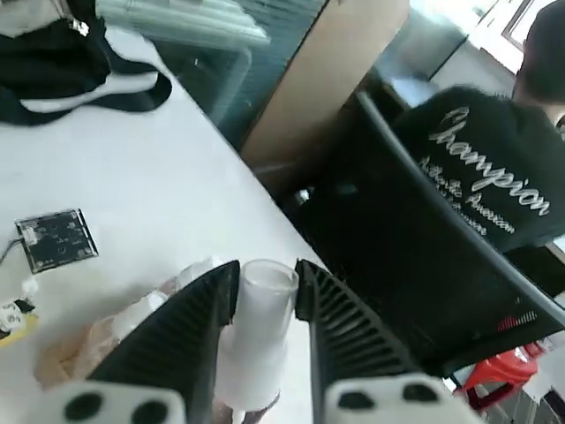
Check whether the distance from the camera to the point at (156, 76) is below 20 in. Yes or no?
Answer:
no
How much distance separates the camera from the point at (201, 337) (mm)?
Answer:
around 95 mm
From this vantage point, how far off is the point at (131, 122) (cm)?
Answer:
around 57.4 cm
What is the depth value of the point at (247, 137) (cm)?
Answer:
around 133.9 cm
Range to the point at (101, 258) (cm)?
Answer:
around 43.0 cm
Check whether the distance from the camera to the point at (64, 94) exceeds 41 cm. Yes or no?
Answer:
yes
